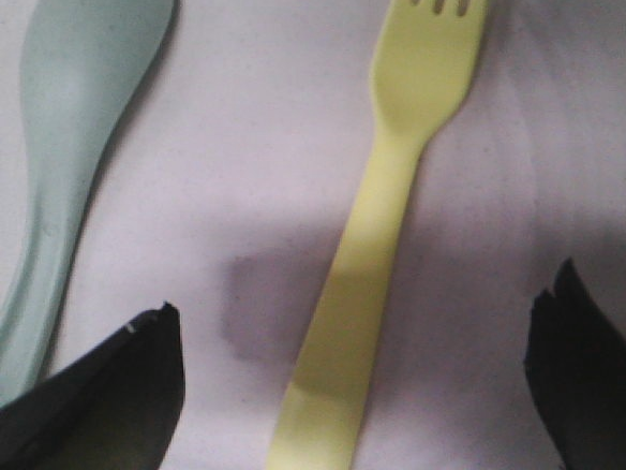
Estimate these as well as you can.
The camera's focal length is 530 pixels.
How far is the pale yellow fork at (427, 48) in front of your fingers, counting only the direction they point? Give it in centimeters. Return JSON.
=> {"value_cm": 3.7}
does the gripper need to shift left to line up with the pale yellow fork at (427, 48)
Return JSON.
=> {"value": false}
